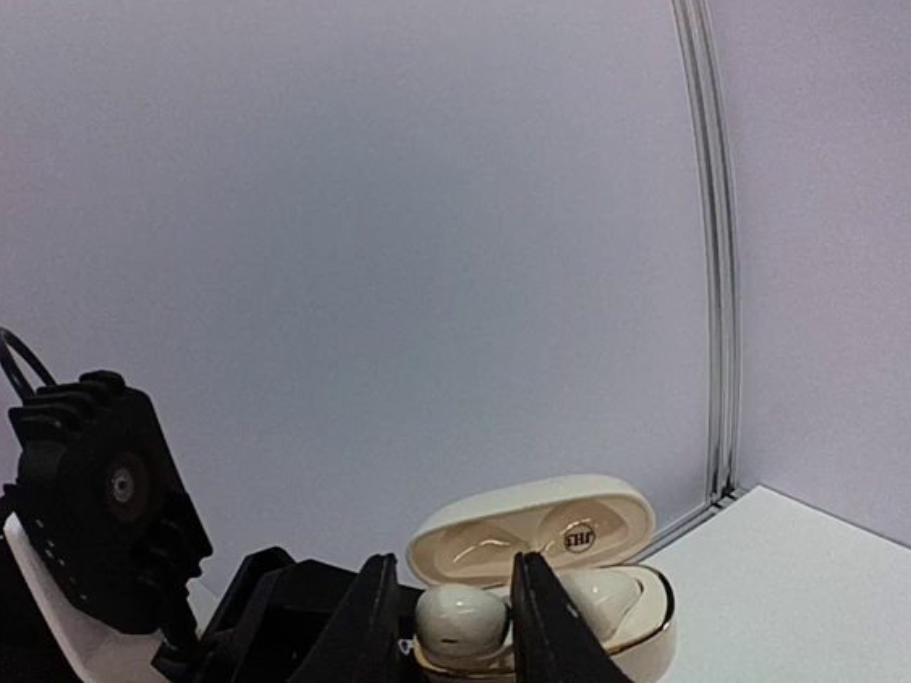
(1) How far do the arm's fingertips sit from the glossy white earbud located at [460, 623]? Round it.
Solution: 1 cm
